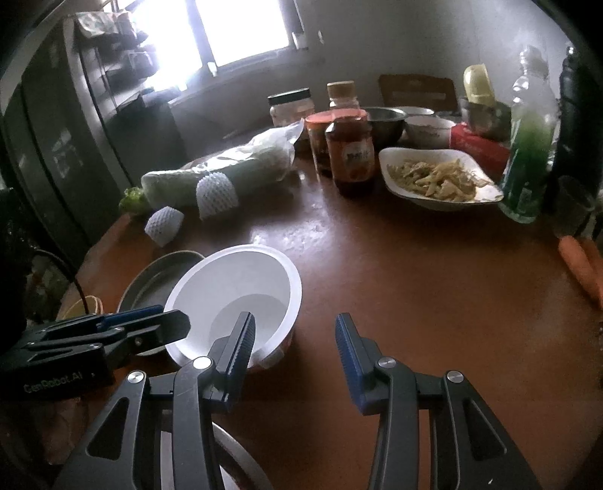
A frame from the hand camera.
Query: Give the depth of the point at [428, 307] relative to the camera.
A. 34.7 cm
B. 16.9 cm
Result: B.
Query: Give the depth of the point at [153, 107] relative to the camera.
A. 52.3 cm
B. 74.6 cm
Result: B.
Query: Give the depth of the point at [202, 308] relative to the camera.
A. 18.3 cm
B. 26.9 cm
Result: A.
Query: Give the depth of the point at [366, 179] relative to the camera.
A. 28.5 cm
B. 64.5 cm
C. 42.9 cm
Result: A.
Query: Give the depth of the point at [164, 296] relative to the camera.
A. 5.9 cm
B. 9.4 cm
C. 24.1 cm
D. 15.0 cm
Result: C.
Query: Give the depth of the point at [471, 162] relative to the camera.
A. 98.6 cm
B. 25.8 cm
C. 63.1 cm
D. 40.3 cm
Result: B.
